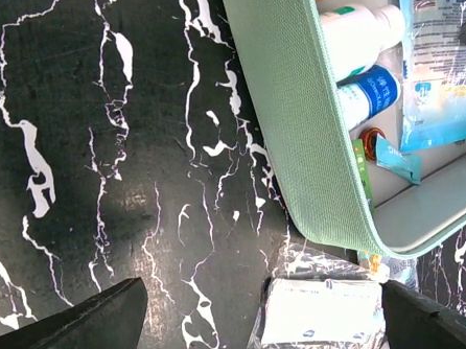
Do you need to move left to be aligned with the white bottle at (x=358, y=32)? Write 1 for yes and 0 for no.
Answer: 0
How far should I advance the hand so its fingertips are level with the white bottle at (x=358, y=32)?
Answer: The white bottle at (x=358, y=32) is 18.6 cm ahead.
